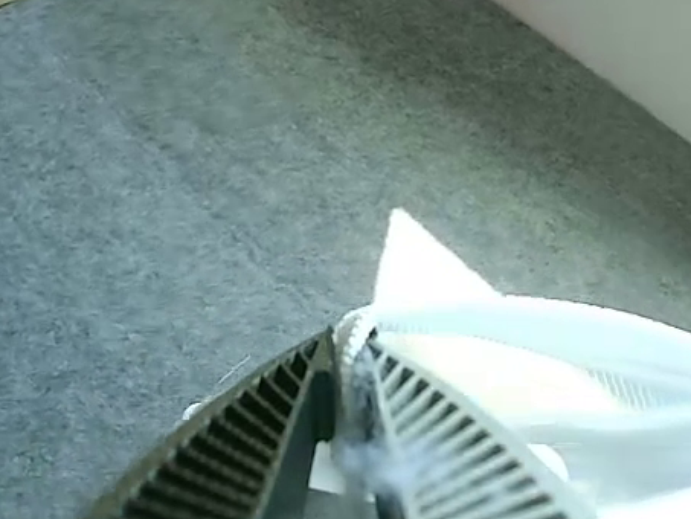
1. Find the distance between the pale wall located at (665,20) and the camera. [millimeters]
449 mm
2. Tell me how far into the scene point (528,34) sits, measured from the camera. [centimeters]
51.6 cm
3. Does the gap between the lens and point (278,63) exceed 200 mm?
yes
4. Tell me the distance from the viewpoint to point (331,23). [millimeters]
485 mm
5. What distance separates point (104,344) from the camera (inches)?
13.0 in
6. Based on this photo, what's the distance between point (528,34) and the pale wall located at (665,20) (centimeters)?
10.0 cm
